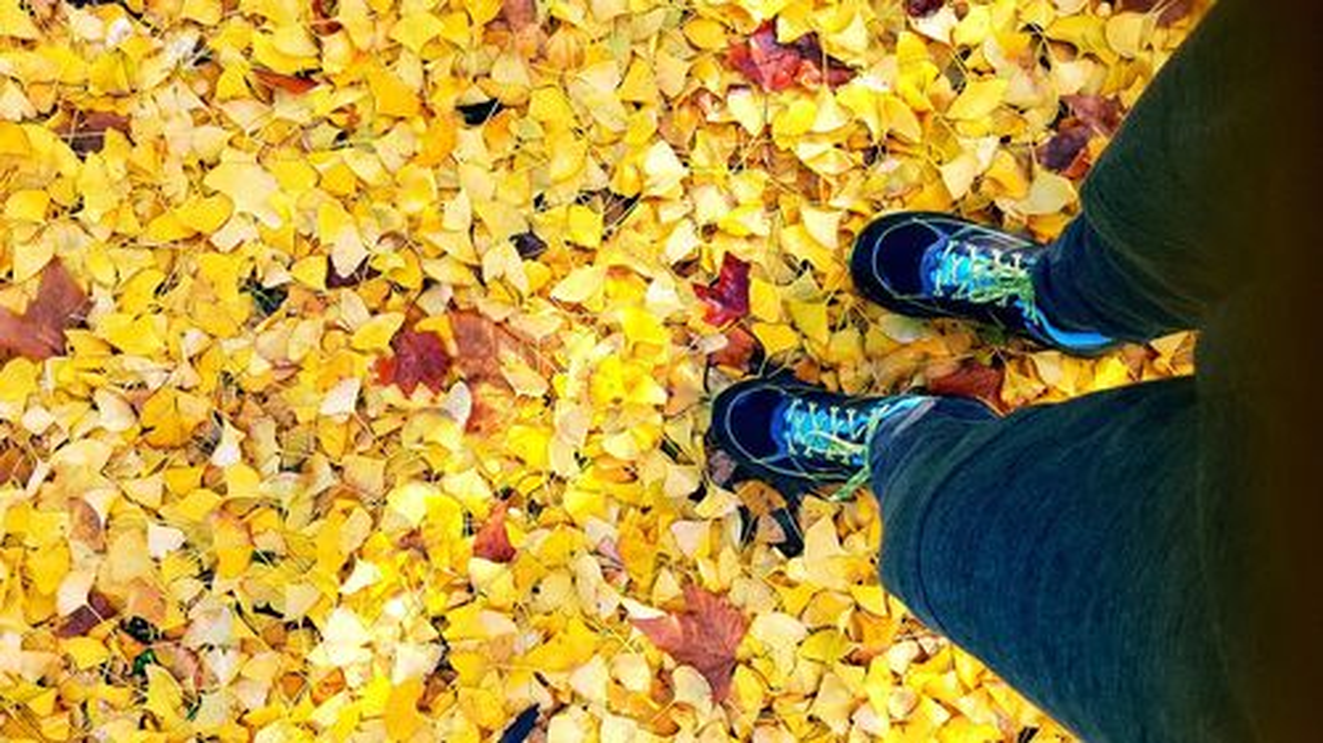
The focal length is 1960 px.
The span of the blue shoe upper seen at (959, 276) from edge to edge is 0.3 ft.
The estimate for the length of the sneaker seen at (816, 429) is 0.9 ft.
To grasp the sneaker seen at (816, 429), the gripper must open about 0.3 ft.
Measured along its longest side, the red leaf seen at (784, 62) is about 0.4 ft.
